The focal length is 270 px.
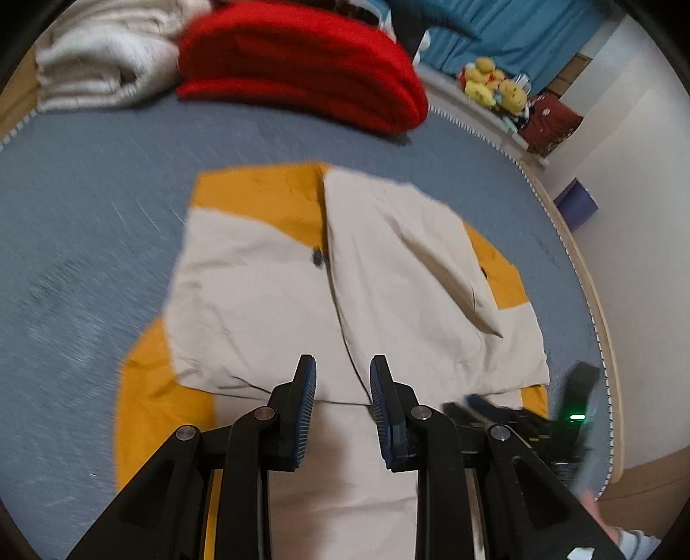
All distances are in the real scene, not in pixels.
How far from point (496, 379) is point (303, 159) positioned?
0.447 metres

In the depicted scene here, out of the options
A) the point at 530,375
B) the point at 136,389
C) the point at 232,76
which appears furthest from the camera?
the point at 232,76

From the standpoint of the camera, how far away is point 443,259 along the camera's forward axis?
30.2cm

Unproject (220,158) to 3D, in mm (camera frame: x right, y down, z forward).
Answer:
(-197, -213, 356)

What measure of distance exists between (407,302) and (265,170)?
0.852 feet

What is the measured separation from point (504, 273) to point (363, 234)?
0.345 metres

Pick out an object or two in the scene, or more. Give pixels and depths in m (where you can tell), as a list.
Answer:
- folded red knitted garment (302, 64): 0.382 m
- grey-blue mat (86, 206)
- folded white padded garment (103, 64)

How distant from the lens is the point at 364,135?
1.795 ft

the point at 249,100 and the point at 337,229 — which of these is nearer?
the point at 337,229

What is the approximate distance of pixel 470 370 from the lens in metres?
0.277

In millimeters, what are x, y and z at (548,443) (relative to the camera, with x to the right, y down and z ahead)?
(149, 110, 127)

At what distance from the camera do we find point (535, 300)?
0.497 m

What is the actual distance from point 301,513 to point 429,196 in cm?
56.3

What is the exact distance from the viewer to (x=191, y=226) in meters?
0.250

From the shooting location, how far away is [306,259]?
283 millimetres

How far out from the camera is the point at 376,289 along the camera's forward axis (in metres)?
0.283

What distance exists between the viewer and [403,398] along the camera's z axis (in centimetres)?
8.8

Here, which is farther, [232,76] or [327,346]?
[232,76]
